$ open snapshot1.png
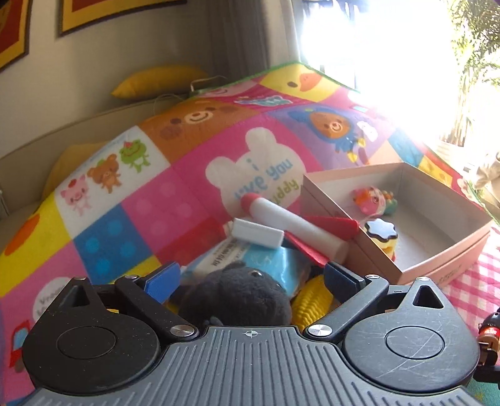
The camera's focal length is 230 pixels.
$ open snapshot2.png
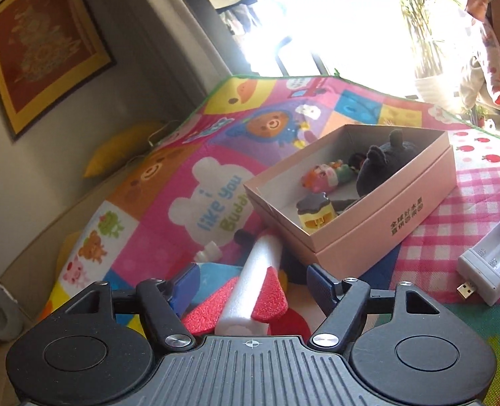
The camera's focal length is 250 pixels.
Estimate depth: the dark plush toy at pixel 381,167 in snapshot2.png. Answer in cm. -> 21.1 centimetres
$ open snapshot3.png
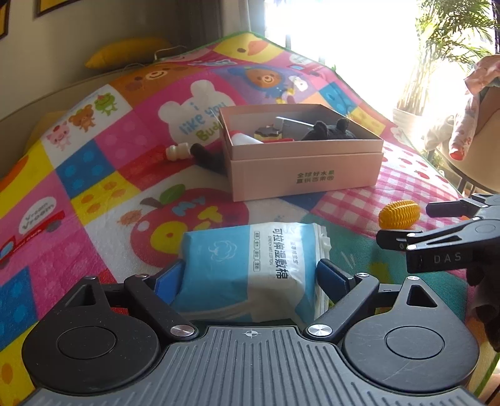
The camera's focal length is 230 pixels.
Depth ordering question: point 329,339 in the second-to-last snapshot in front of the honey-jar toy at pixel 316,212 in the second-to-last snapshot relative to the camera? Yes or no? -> yes
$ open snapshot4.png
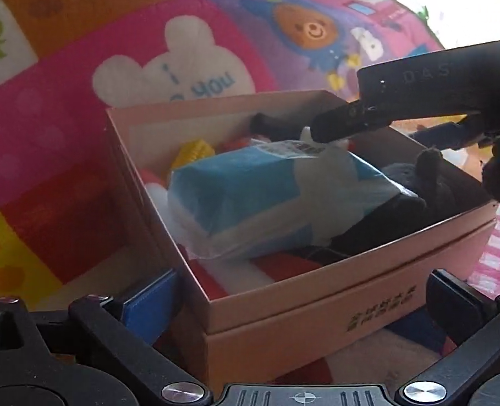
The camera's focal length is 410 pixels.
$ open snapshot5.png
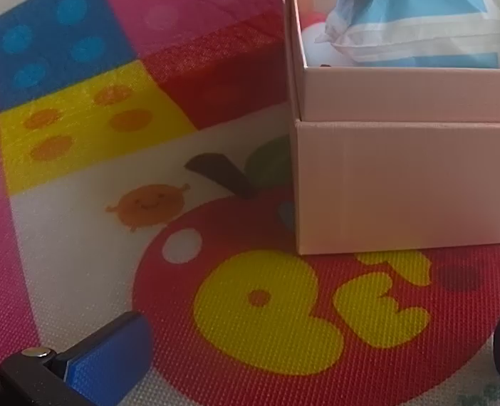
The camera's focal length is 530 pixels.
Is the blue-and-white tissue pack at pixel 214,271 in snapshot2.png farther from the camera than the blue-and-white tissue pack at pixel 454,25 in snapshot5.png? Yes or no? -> yes
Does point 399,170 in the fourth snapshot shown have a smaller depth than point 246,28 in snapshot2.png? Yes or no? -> yes
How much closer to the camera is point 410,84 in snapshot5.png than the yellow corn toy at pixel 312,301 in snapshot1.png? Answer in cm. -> 3.3 centimetres
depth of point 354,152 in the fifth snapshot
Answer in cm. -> 15.5 centimetres
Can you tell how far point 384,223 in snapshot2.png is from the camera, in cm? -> 18.9 centimetres
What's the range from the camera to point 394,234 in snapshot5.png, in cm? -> 17.4 centimetres
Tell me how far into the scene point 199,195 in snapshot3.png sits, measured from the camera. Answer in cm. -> 28.3 centimetres
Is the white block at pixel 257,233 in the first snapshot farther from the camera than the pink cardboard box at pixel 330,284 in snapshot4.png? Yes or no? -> yes
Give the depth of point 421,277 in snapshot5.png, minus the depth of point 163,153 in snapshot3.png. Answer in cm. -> -20.7 centimetres
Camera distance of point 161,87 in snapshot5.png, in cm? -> 29.8 centimetres
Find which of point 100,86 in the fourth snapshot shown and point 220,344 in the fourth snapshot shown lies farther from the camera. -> point 100,86 in the fourth snapshot shown
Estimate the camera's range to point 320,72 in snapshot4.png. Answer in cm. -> 43.6 centimetres
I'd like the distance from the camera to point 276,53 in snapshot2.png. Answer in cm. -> 278.3 centimetres
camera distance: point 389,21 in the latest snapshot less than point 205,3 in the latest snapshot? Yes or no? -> yes
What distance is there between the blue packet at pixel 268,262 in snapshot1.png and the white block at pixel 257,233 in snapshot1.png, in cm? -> 2.9 centimetres
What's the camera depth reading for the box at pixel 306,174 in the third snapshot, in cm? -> 26.1 centimetres
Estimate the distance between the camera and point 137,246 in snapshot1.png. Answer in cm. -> 28.2 centimetres
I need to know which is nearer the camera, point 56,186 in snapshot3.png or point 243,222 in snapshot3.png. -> point 243,222 in snapshot3.png
